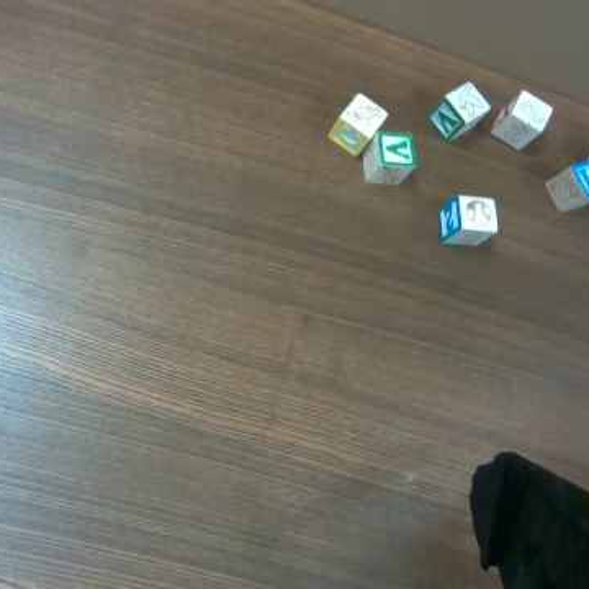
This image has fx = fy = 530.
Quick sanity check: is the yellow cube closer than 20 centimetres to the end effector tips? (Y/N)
N
